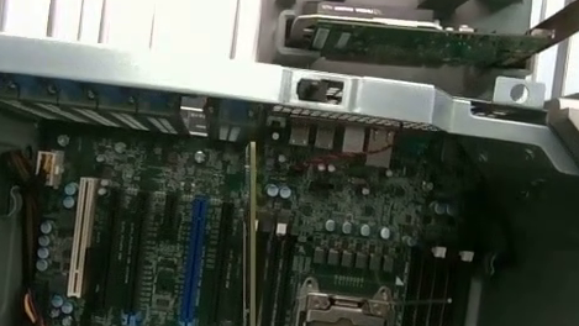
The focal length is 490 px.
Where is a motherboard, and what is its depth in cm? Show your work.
Pixel: (143, 264)
Edges: (37, 271), (409, 271)
Span in the image = 409 − 37 = 372 px
Physical span ≈ 27.8 cm
Distance = focal length × physical span ÷ span in the image = 490 × 27.8 ÷ 372 = 36.6 cm
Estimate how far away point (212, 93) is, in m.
0.208
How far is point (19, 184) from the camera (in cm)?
29.6
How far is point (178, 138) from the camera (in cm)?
36.1
